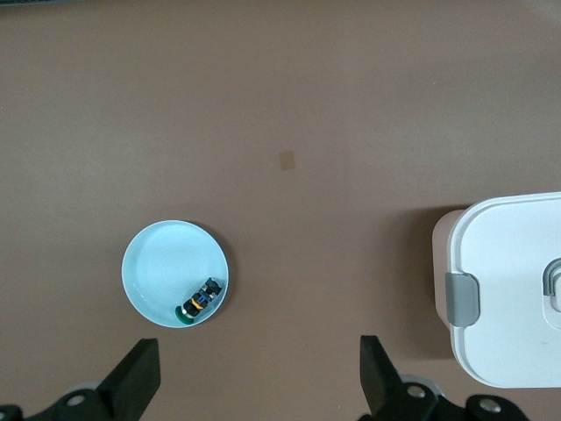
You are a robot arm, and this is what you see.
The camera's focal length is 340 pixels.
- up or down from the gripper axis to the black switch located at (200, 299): Down.
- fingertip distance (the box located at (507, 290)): 367 millimetres.
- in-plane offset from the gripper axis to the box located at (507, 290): Right: 278 millimetres, then down: 50 millimetres.
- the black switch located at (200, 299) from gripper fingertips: 413 millimetres.
